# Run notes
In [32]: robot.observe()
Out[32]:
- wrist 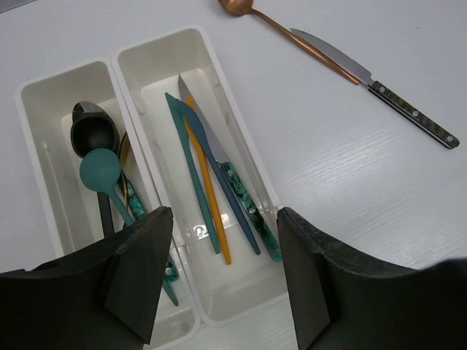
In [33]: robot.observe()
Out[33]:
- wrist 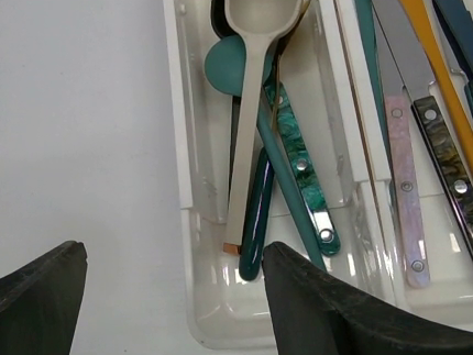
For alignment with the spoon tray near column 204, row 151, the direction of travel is right.
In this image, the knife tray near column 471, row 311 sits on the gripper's right.
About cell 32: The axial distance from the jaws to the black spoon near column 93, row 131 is 14.3 cm.
